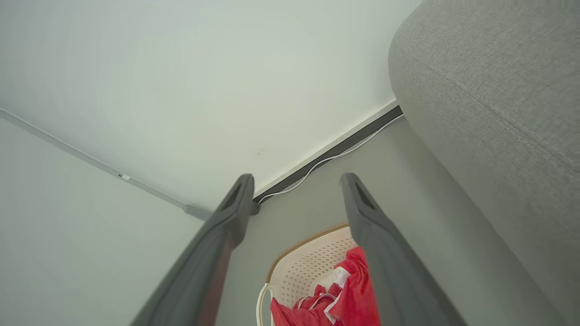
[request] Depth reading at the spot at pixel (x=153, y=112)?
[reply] 601 millimetres
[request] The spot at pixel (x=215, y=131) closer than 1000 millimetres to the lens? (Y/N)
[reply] Y
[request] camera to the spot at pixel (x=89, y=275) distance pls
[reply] 535 millimetres
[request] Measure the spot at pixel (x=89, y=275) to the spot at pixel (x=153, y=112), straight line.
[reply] 441 millimetres
